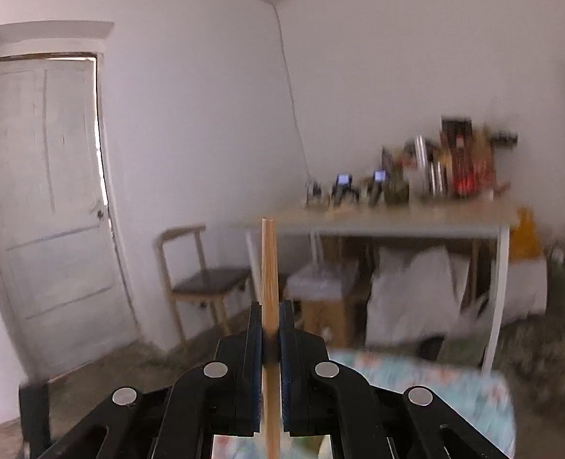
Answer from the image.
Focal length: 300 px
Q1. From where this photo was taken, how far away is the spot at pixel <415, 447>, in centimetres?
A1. 5.3

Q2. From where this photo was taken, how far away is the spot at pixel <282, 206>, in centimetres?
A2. 243.7

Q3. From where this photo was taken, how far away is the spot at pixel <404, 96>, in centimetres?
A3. 191.1

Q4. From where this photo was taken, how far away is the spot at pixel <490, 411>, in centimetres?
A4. 32.6

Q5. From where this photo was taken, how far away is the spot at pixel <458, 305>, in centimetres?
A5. 128.9

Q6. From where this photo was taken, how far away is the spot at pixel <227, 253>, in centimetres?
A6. 199.4

